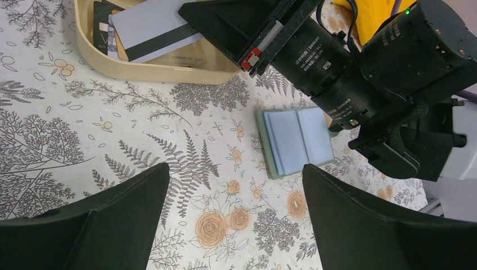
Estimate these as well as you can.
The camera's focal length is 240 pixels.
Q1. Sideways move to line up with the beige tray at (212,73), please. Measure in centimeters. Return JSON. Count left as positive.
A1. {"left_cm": 2.9}

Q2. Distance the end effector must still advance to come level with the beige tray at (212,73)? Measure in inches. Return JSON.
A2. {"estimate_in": 6.1}

